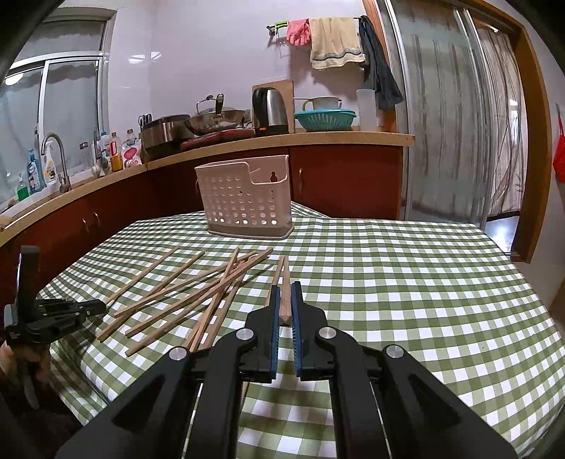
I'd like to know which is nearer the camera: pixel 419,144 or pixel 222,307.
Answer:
Pixel 222,307.
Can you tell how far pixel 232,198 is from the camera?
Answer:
15.2 inches.
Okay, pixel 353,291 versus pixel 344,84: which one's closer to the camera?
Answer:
Pixel 353,291.
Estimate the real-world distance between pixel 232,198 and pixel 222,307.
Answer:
8.4 inches.
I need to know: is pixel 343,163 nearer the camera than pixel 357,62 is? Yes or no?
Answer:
Yes.
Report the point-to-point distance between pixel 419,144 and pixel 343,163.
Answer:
38.4 inches.
